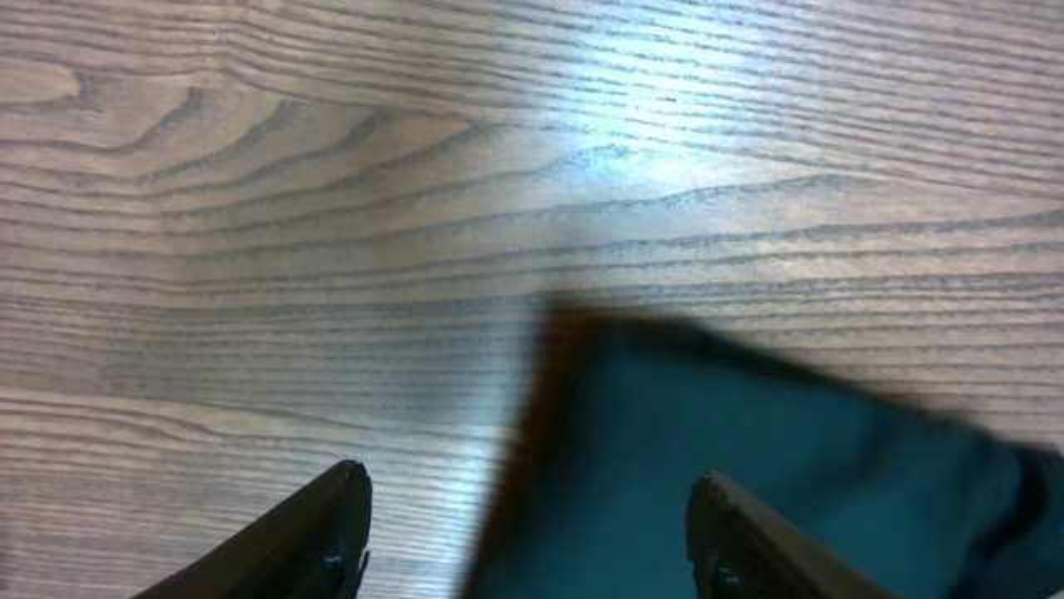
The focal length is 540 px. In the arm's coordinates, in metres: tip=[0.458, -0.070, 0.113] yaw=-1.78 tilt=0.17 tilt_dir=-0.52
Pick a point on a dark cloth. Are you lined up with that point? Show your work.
Dark cloth: pixel (928, 499)
Going straight down, the gripper lands at: (515, 299)
Error right in the image ~ 0.183 m
Error up in the image ~ -0.092 m
Image right, in the arm's axes = (cos(yaw), sin(yaw)) = (cos(-1.78), sin(-1.78)) = (-0.208, -0.978)
Image up, in the arm's axes = (-sin(yaw), cos(yaw)) = (0.978, -0.208)
Move = error right * image right + error up * image up = 0.183 * (-0.208, -0.978) + (-0.092) * (0.978, -0.208) = (-0.128, -0.160) m
New position = tip + move = (0.458, -0.070) + (-0.128, -0.160) = (0.330, -0.230) m
Distance to move = sqrt((-0.128)**2 + (-0.160)**2) = 0.205 m
Lined up (within 0.02 m)? 0.205 >= 0.02, so no
